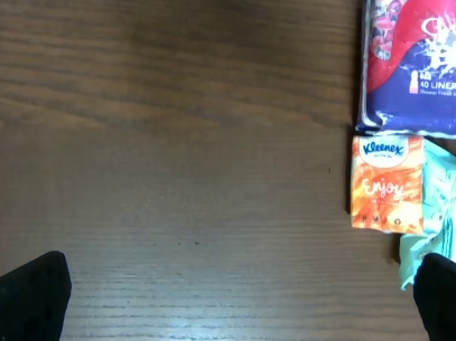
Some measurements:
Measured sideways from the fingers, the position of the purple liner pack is 0.150 meters right.
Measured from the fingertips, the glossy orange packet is 0.219 meters away.
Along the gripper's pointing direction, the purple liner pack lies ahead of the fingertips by 0.196 meters.
